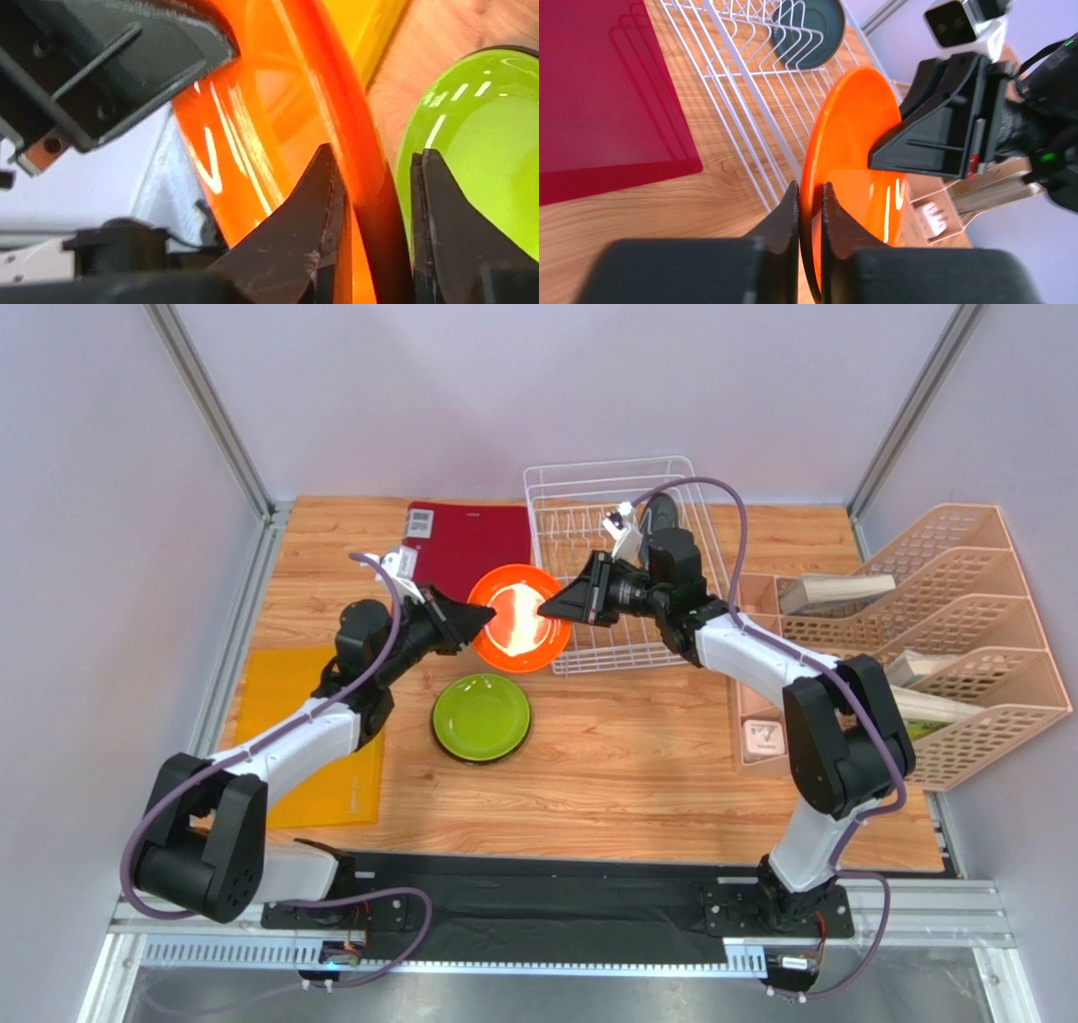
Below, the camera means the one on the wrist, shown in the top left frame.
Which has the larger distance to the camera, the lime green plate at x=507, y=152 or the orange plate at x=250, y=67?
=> the lime green plate
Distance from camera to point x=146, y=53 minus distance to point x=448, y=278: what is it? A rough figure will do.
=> 6 inches
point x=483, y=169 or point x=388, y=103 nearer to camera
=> point x=483, y=169
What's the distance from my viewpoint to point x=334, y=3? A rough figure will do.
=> 20 inches
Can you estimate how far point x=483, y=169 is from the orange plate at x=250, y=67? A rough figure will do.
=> 8 inches
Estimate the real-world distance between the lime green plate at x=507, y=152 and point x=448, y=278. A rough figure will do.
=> 11 inches
